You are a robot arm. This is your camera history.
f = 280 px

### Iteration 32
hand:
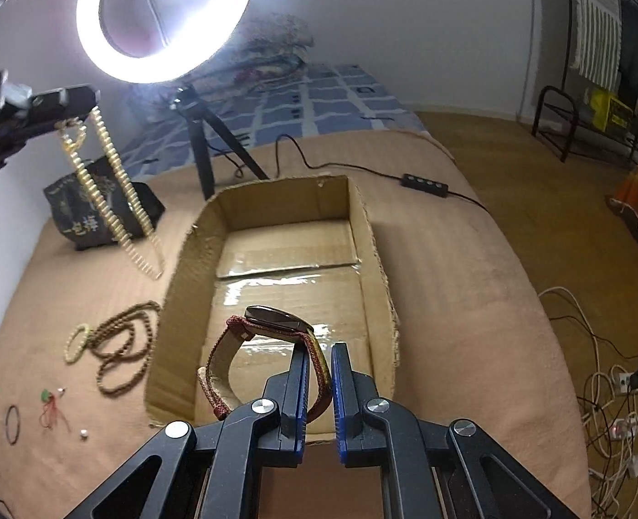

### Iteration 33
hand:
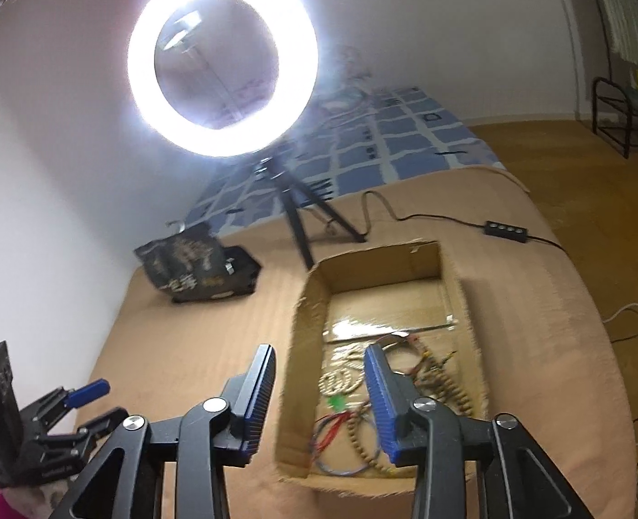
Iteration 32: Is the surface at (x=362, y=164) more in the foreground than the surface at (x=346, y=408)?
No.
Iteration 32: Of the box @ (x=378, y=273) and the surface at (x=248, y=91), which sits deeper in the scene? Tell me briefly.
The surface at (x=248, y=91), it's more distant.
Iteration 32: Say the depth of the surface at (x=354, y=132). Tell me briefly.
Maybe 20.7 in.
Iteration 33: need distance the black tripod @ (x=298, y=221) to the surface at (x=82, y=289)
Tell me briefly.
24.5 in
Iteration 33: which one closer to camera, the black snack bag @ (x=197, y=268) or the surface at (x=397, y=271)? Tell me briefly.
That would be the surface at (x=397, y=271).
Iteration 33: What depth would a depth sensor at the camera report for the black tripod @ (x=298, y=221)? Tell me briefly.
Roughly 15.3 in.
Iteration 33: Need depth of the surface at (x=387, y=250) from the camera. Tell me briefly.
I'd say 13.1 in.
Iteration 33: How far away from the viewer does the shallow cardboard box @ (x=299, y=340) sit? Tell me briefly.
Roughly 11.7 in.
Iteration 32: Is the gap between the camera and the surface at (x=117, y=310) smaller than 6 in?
No.
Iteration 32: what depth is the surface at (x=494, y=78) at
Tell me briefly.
Close to 48.0 in.
